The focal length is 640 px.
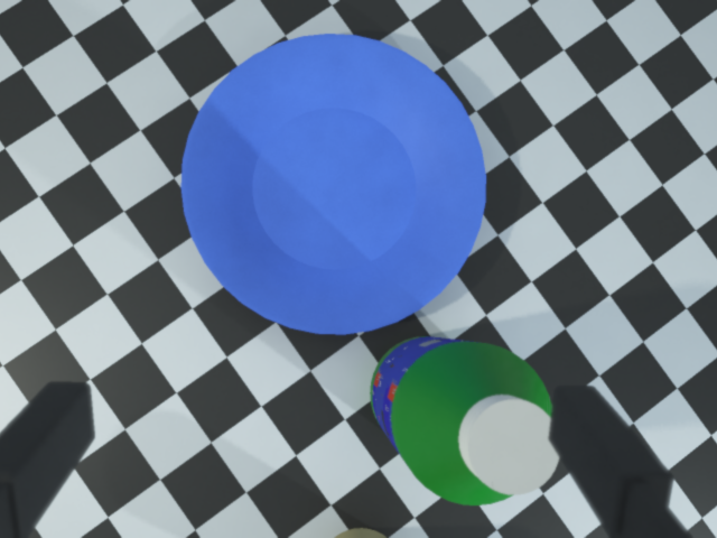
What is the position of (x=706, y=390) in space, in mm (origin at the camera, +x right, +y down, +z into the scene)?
(203, 71, 376)

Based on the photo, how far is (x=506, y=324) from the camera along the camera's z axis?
14.59 inches

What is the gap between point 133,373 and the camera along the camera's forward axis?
353 mm

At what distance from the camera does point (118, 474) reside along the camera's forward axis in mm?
348

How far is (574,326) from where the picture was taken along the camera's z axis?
37.3cm

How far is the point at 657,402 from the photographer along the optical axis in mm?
373

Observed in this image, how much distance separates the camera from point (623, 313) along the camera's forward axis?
37.6 cm

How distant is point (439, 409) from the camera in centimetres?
23.4

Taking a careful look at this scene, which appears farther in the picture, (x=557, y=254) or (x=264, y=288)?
(x=557, y=254)

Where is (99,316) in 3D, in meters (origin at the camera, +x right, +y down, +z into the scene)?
(-0.143, 0.026, 0.354)

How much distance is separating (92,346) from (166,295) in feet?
0.16

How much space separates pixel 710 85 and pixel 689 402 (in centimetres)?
19.1

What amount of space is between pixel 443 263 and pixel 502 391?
0.435 ft

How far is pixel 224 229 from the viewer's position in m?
0.35

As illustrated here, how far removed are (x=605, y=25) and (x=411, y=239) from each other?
0.587ft

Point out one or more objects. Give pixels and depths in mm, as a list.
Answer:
- bottle (465, 417): 217 mm
- plate (333, 184): 366 mm
